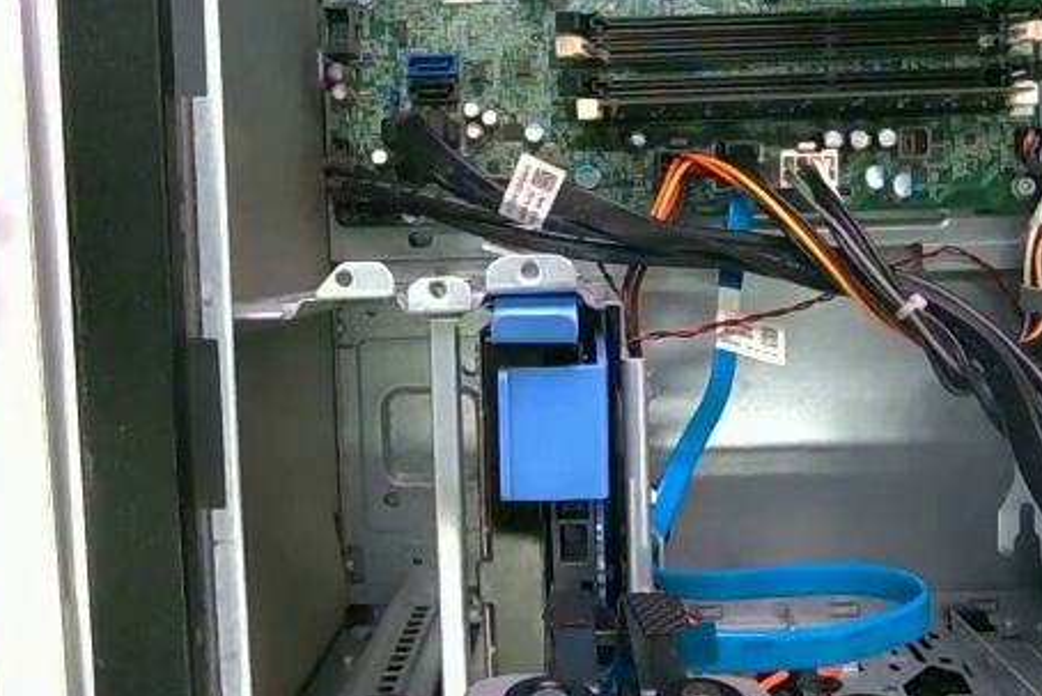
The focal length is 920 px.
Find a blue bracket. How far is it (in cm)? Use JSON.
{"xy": [551, 412], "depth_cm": 17.8}
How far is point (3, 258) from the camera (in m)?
0.343
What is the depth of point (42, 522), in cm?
34.7
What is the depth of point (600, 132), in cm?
31.4
